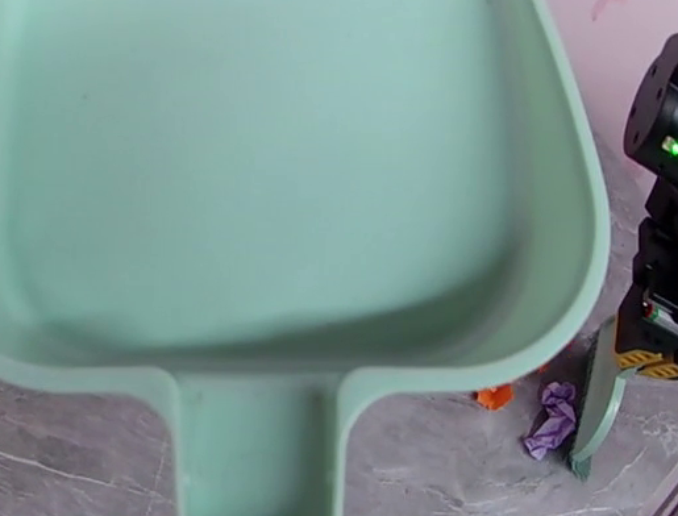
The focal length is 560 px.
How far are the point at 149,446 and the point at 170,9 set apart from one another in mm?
285

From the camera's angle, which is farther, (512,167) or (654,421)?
(654,421)

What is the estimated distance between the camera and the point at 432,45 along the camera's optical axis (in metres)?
0.12

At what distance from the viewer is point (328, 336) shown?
0.11 metres

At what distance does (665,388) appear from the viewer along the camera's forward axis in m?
0.50

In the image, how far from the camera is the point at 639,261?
28.5 centimetres

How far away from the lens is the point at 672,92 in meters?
0.19

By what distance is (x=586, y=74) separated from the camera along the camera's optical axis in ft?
2.51

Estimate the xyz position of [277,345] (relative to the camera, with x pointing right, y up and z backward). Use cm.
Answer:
(-1.3, -1.8, -11.3)

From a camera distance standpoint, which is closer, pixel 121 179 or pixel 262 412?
pixel 262 412

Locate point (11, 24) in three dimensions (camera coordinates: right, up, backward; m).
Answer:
(-0.076, 0.058, -0.106)

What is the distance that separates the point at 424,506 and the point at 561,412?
0.504 ft

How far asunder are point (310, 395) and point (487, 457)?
36.7cm

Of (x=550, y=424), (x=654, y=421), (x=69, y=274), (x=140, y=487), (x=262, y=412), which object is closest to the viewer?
(x=262, y=412)

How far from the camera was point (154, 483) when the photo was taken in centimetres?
31.1

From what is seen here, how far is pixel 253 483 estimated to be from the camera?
7.1 cm

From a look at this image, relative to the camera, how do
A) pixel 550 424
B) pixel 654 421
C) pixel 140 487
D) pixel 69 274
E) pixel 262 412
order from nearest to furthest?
pixel 262 412, pixel 69 274, pixel 140 487, pixel 550 424, pixel 654 421

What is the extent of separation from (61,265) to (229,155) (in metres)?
0.04

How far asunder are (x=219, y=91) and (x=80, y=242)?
0.145 ft

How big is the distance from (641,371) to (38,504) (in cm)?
40.3

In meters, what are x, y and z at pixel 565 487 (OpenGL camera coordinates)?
(0.195, -0.184, -0.400)

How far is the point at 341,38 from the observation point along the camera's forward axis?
4.76 inches

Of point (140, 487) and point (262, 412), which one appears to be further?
point (140, 487)
